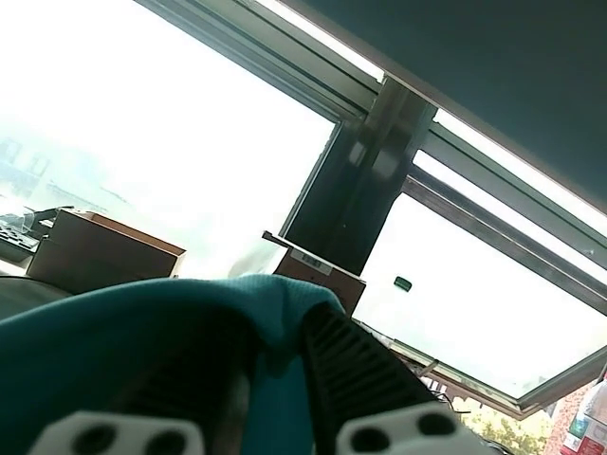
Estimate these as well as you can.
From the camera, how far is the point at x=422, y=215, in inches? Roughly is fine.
About 43 in.

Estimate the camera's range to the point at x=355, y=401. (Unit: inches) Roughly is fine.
About 3 in.

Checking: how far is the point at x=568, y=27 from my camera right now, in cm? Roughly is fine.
About 61 cm.

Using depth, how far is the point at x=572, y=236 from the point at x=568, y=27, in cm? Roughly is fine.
About 64 cm.

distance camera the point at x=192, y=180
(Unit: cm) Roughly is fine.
About 97 cm.

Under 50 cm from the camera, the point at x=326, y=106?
No.

